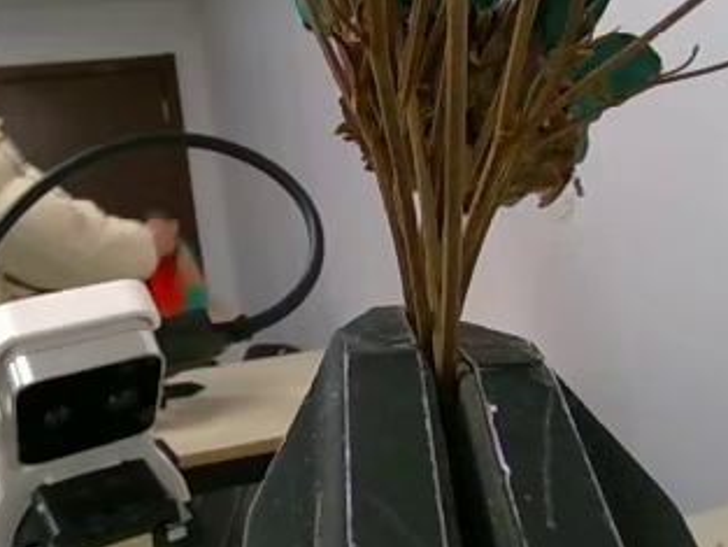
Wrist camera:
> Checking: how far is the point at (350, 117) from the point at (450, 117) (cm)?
1.8 centimetres.
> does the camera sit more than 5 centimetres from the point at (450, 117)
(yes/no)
Yes.
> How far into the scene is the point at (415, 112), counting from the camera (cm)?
8.9 centimetres.
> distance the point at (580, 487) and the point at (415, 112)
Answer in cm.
4.0 centimetres.
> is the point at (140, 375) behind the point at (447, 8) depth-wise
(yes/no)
Yes.
